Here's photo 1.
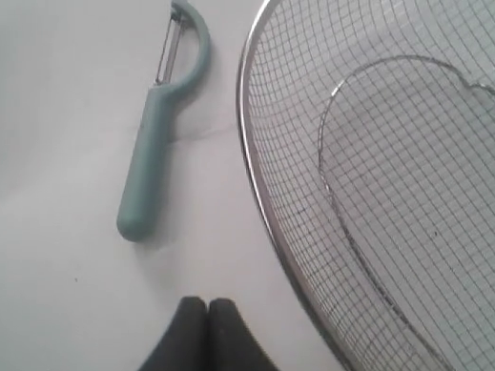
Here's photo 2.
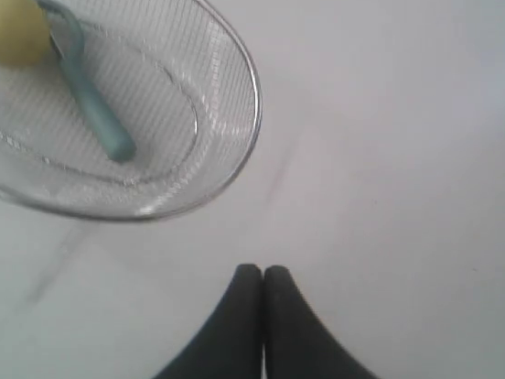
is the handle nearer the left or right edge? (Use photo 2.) left
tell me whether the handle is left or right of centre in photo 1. left
